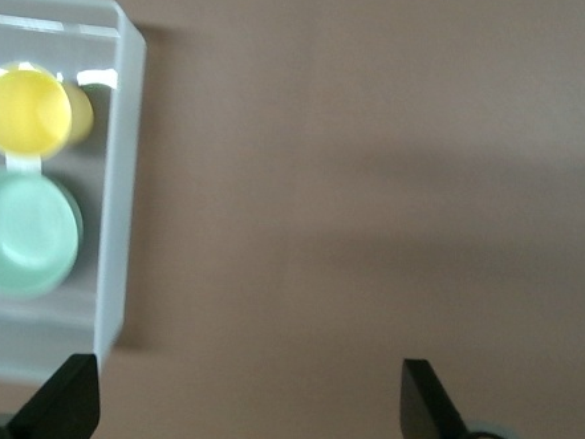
(1) is the camera less than 130 centimetres away from the mint-green bowl @ (x=15, y=230)
Answer yes or no.
Solution: yes
(2) How far is the surface at (x=571, y=24) from where the picture was taken in cm?
Solution: 48.4 centimetres
(3) Which of the yellow cup @ (x=29, y=114) and the surface at (x=134, y=418) is at the front, depth-wise?
Solution: the yellow cup @ (x=29, y=114)
(4) please estimate depth for the surface at (x=377, y=364)
(in cm)
Solution: 54.3 centimetres
